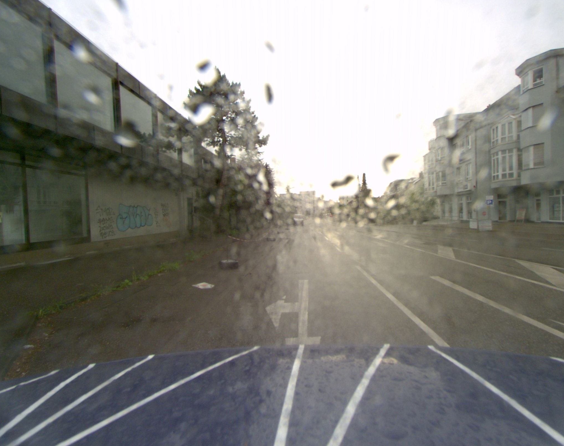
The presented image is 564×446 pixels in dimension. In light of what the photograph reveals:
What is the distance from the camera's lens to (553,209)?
61.2 feet

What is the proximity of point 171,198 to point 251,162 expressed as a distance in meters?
17.6

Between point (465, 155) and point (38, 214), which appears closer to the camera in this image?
point (38, 214)

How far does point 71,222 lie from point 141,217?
2.67 meters

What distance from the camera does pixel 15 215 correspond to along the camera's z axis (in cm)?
803

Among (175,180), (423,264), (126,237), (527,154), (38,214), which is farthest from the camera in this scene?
(527,154)

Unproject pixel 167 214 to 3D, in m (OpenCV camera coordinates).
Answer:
(-6.83, -0.56, 15.98)

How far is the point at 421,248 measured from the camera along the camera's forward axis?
1091 cm

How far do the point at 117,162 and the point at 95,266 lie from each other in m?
4.14

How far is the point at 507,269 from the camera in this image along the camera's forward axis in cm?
648

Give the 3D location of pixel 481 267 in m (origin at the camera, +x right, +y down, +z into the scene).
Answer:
(5.84, 1.29, 6.85)

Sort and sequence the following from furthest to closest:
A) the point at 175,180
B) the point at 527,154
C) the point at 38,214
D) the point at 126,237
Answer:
the point at 527,154
the point at 175,180
the point at 126,237
the point at 38,214

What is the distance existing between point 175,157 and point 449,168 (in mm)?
28075

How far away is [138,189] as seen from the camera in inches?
525

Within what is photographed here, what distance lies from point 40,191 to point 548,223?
99.6 feet

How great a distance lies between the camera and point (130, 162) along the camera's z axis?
35.6 ft

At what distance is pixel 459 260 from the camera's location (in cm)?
798

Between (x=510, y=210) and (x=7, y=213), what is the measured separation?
3130 cm

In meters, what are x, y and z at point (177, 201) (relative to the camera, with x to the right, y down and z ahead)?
(-6.77, -1.44, 17.29)

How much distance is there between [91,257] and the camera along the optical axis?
10.4 meters

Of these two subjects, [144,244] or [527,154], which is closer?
[144,244]

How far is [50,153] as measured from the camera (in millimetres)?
7957

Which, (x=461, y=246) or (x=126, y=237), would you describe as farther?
(x=126, y=237)
